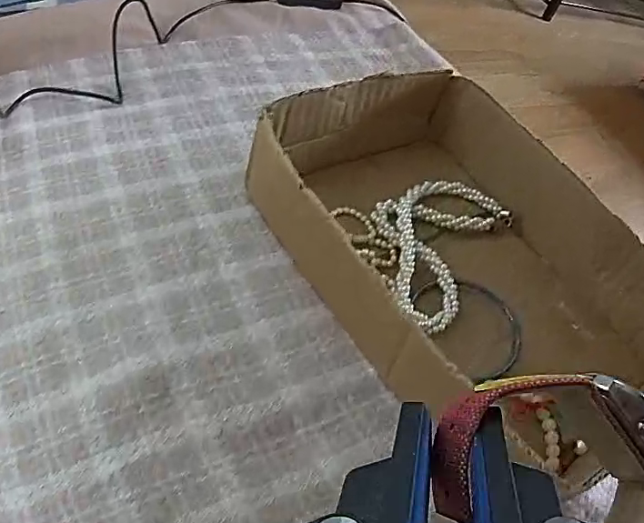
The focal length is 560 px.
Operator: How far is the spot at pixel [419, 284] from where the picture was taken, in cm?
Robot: Approx. 32.8 cm
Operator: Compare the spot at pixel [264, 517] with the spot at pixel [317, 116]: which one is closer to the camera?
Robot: The spot at pixel [264, 517]
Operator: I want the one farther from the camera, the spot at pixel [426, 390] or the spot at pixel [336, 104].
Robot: The spot at pixel [336, 104]
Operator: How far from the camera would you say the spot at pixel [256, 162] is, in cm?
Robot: Approx. 32.2 cm
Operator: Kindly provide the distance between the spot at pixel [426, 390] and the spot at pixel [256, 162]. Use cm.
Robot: Approx. 16.1 cm
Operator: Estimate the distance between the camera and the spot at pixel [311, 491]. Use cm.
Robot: Approx. 24.5 cm
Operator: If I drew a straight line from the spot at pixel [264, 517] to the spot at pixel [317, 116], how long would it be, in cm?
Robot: Approx. 23.2 cm
